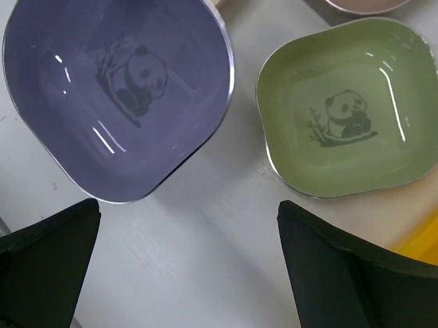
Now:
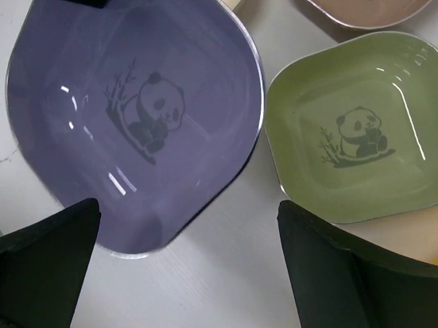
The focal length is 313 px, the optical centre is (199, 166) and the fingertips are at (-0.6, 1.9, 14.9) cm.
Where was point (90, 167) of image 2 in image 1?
[82, 128]
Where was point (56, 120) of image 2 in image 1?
[50, 85]
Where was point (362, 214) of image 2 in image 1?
[345, 189]
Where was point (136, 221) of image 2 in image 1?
[123, 176]
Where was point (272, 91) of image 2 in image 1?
[266, 70]
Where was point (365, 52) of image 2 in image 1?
[356, 36]
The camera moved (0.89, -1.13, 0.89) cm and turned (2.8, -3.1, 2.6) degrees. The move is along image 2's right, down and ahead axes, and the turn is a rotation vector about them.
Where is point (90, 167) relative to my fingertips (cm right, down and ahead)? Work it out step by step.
Same point in image 1: (82, 128)
Lens distortion: small
Without the rotation = (82, 128) rotated by (-2.8, 3.1, -2.6) degrees = (100, 149)
Shift in y = 149 - 167 = -18 px
Pixels from centre = 149 - 166 = -17 px
Depth = (focal length × move down - pixels from centre × move ahead) / shift = (313 × (-1.13) - (-17) × 0.89) / (-18) = (-353.69 - (-15.13)) / (-18) = -338.56 / (-18) = 18.8 cm
Right of the camera = (x - centre x) × depth / focal length = (90 - 199) × 18.8 / 313 = -6.5 cm
Down from the camera = (y - centre y) × depth / focal length = (167 - 166) × 18.8 / 313 = 0.1 cm
From the fingertips = (right, down, depth) - fingertips = (-6.5, 0.1, 18.8) - (-0.6, 1.9, 14.9) = (-5.9, -1.8, 3.9) cm
Is that point where the fingertips would close? no
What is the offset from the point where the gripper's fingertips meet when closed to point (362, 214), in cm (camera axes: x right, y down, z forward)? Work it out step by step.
Same point in image 1: (345, 189)
Lens distortion: small
Without the rotation = (345, 189) rotated by (-2.8, 3.1, -2.6) degrees = (368, 198)
Shift in y = 198 - 214 = -16 px
Pixels from centre = 198 - 166 = 32 px
Depth = (focal length × move down - pixels from centre × move ahead) / shift = (313 × (-1.13) - 32 × 0.89) / (-16) = (-353.69 - 28.48) / (-16) = -382.17 / (-16) = 23.9 cm
Right of the camera ≈ 12.6 cm
Down from the camera ≈ 3.6 cm
From the fingertips = (right, down, depth) - fingertips = (12.6, 3.6, 23.9) - (-0.6, 1.9, 14.9) = (13.2, 1.7, 9.0) cm
Is that point where the fingertips would close? no
